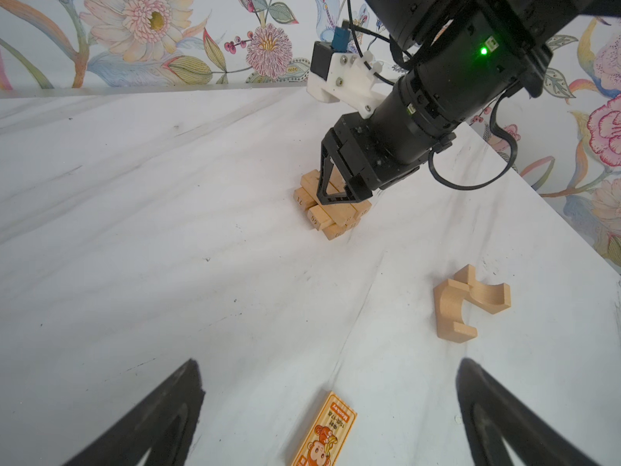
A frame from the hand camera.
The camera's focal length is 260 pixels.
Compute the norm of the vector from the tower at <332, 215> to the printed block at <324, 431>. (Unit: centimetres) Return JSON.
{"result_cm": 19.5}
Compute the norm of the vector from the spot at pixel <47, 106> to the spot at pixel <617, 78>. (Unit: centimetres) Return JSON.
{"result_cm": 88.0}
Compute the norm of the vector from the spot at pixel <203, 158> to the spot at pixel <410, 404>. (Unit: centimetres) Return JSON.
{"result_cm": 36.3}
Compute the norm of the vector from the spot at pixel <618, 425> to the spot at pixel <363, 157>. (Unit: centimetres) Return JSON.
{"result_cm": 41.9}
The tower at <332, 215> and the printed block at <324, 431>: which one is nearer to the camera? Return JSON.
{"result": "printed block"}
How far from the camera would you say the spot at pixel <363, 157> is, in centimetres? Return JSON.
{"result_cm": 21.7}
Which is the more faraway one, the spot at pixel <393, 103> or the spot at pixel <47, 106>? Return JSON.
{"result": "spot at pixel <47, 106>"}
